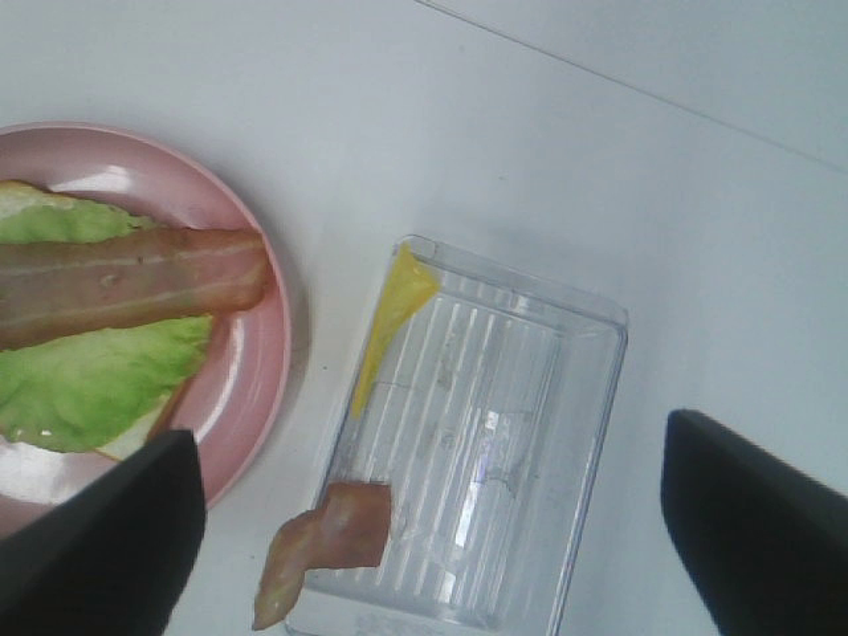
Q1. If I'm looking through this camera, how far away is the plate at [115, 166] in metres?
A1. Approx. 0.338 m.

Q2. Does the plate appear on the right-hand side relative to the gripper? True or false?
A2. False.

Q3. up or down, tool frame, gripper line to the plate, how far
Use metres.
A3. Up 0.012 m.

